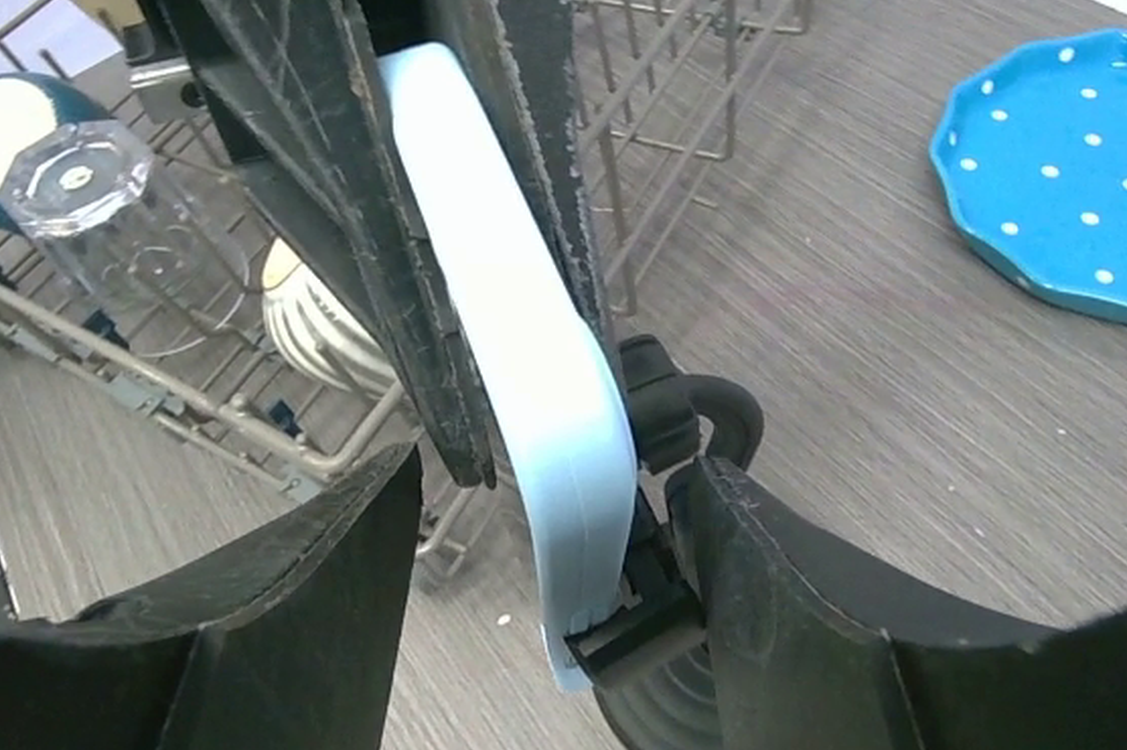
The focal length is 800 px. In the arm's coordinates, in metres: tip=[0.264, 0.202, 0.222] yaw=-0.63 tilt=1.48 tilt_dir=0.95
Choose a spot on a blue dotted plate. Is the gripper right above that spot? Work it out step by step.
Blue dotted plate: at (1091, 165)
Spot straight below the gripper: (551, 472)
Gap right in the image ≈ 0.254 m
Gap up in the image ≈ 0.256 m
Image right, in the arm's axes = (cos(yaw), sin(yaw)) = (cos(-0.63), sin(-0.63)) = (0.808, -0.589)
Image up, in the arm's axes = (-sin(yaw), cos(yaw)) = (0.589, 0.808)
Move = gap right * image right + gap up * image up = 0.254 * (0.808, -0.589) + 0.256 * (0.589, 0.808) = (0.356, 0.057) m
New position = tip + move = (0.264, 0.202) + (0.356, 0.057) = (0.620, 0.259) m
Distance to move = sqrt(0.356^2 + 0.057^2) = 0.361 m
Lined up (within 0.02 m)? 0.361 >= 0.02, so no
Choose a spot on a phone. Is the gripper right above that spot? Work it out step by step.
Phone: at (523, 398)
Spot straight below the gripper: (551, 472)
Gap right in the image ≈ 0.008 m (measured parallel to the ground, though from here the point appears left of the landing spot)
Gap up in the image ≈ -0.026 m (measured parallel to the ground, though from here the point appears above the landing spot)
Image right, in the arm's axes = (cos(yaw), sin(yaw)) = (cos(-0.63), sin(-0.63)) = (0.808, -0.589)
Image up, in the arm's axes = (-sin(yaw), cos(yaw)) = (0.589, 0.808)
Move = gap right * image right + gap up * image up = 0.008 * (0.808, -0.589) + (-0.026) * (0.589, 0.808) = (-0.009, -0.026) m
New position = tip + move = (0.264, 0.202) + (-0.009, -0.026) = (0.255, 0.176) m
Distance to move = sqrt((-0.009)^2 + (-0.026)^2) = 0.028 m
Lined up (within 0.02 m)? 0.028 >= 0.02, so no
